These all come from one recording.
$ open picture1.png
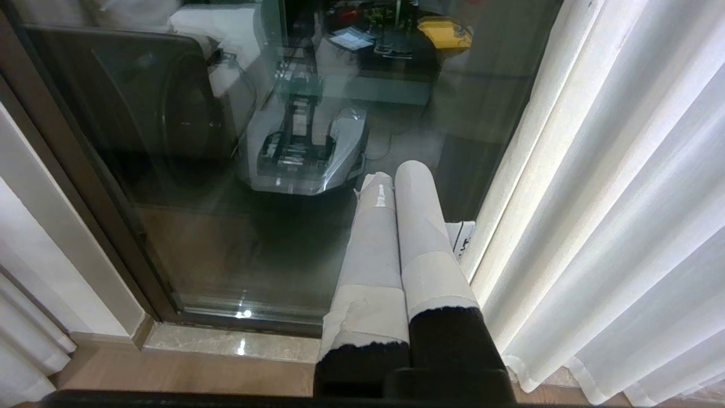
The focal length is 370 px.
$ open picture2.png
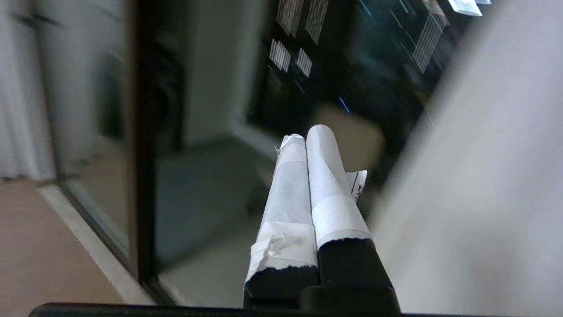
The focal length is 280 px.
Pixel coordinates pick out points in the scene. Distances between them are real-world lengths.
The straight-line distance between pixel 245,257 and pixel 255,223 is 12.0 inches.
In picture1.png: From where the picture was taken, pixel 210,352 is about 47.3 inches away.
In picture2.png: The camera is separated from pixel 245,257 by 68.9 inches.
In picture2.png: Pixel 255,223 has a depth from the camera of 79.1 inches.
